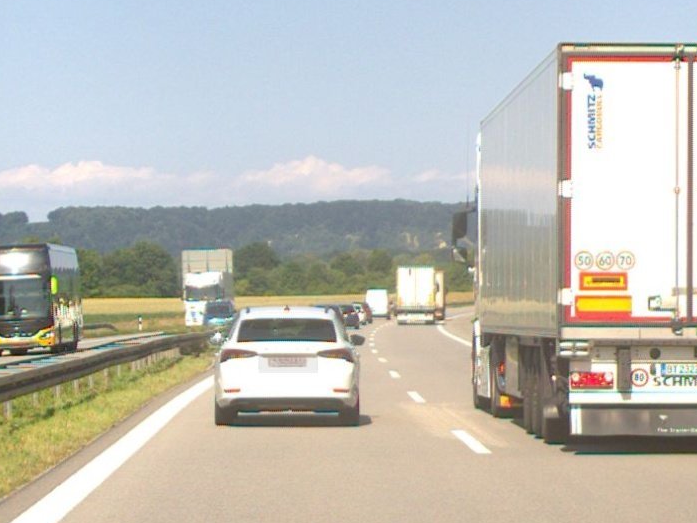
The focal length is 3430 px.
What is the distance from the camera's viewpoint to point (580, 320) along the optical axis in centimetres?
3476

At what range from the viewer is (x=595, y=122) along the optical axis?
107ft

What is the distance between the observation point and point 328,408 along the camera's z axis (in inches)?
1554

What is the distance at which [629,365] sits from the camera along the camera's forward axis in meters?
32.9

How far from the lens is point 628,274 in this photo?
3280 cm

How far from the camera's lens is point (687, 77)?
108ft

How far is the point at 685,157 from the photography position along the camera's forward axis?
3282 cm

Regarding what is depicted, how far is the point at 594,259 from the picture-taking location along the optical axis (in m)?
32.7
